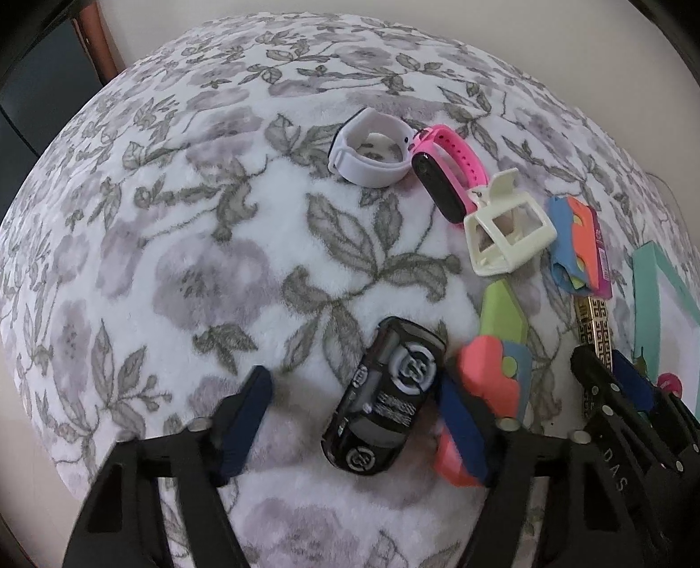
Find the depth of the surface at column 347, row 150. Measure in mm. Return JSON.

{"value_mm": 135}

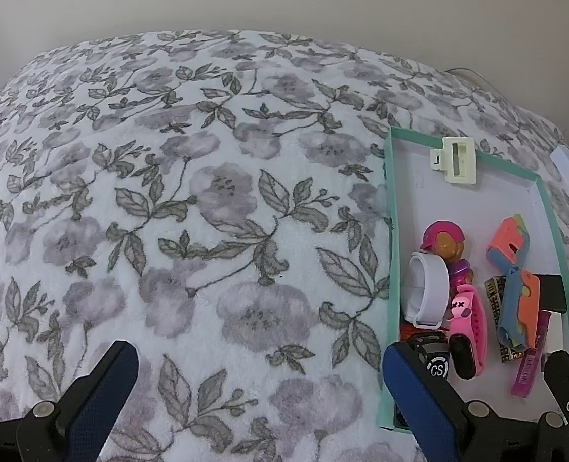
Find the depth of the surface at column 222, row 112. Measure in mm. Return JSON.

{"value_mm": 360}

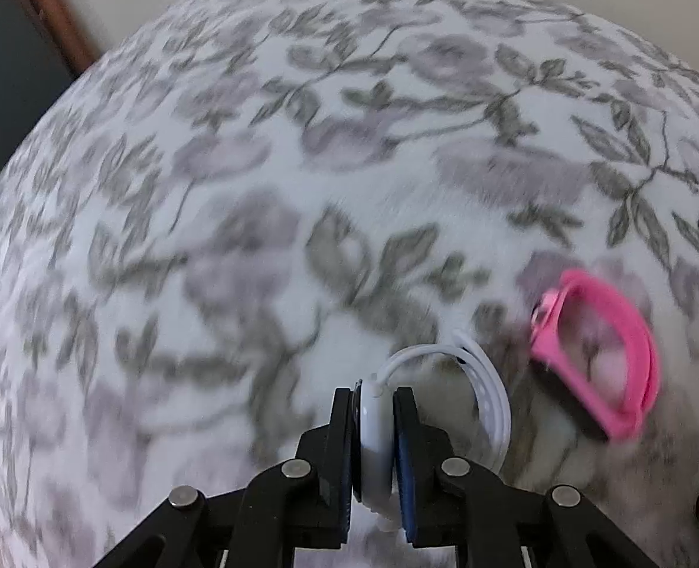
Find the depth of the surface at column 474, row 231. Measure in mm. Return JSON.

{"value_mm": 149}

